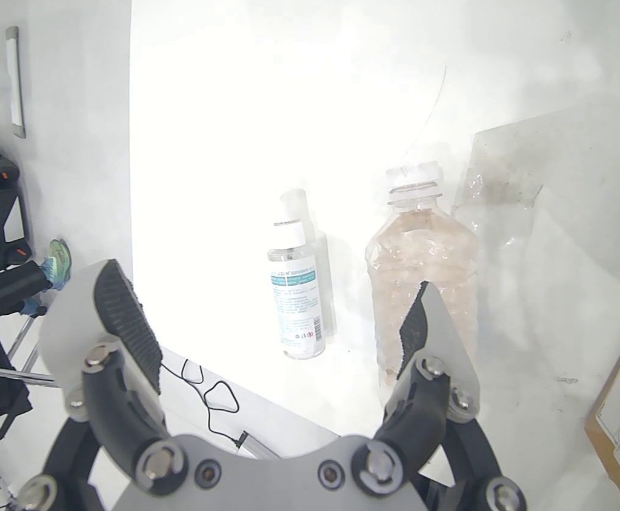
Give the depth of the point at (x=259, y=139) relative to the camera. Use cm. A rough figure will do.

24cm.

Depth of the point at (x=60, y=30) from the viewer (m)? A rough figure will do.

1.01m.

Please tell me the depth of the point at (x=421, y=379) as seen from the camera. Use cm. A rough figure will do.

9cm.

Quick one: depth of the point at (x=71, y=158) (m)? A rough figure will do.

1.15m.

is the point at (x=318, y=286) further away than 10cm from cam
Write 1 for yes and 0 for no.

1

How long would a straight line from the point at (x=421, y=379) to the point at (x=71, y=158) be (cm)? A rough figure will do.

159cm.

